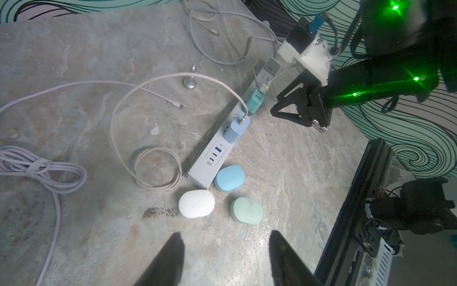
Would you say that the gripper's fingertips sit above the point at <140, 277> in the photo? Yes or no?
yes
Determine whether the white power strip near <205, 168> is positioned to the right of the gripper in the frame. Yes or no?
no
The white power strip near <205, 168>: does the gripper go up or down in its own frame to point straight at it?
down
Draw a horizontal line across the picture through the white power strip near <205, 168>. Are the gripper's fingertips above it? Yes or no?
no
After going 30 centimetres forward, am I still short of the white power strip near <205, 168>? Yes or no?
no
